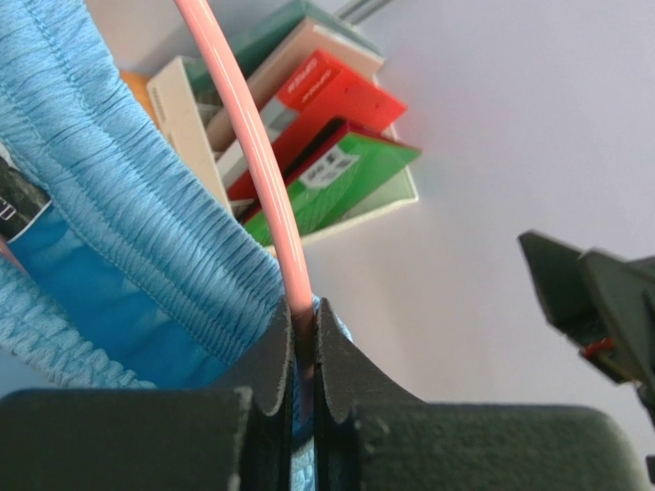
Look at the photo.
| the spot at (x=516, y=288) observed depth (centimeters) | 71.2 |
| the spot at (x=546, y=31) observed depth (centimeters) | 64.2 |
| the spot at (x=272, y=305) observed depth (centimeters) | 14.5 |
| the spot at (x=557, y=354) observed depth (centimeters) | 69.4 |
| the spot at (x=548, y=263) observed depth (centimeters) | 34.9 |
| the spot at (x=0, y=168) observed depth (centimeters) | 13.5 |
